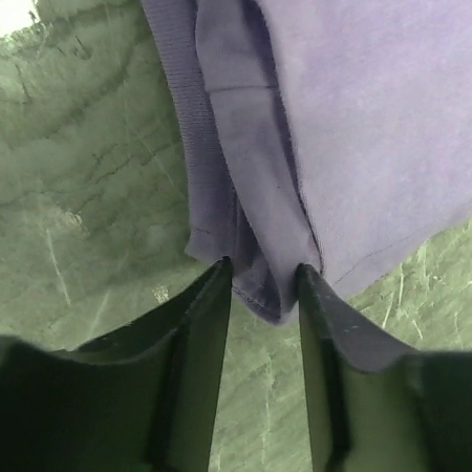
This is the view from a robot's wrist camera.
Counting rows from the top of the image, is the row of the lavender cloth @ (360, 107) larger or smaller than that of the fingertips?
smaller
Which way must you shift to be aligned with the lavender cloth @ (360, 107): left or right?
right
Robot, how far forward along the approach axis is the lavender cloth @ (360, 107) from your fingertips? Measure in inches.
~1.1 in
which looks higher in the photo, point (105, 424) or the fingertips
the fingertips
